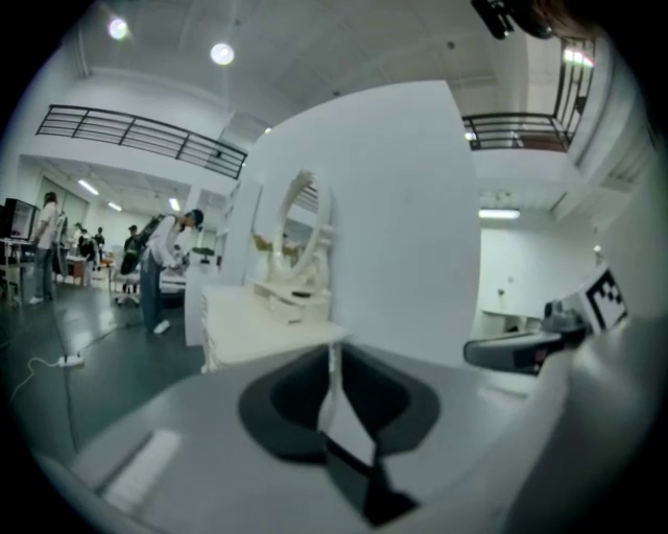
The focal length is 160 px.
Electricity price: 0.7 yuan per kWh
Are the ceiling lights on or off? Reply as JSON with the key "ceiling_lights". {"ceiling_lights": "on"}
Find the distance between the point at column 304, row 201 and the camera. Use millimeters. 1023
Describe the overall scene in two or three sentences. A fisheye view shows a large, high-ceilinged indoor space with pale walls, a dark greenish floor and upper-level railings. A white vanity with an oval mirror stands by a tall white partition near the middle. On the left, several people are standing or working around tables and equipment.
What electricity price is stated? 0.7 yuan per kWh
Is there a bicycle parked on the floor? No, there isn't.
What is the distance between the camera and the table @ column 261, row 319, in millimeters? 549
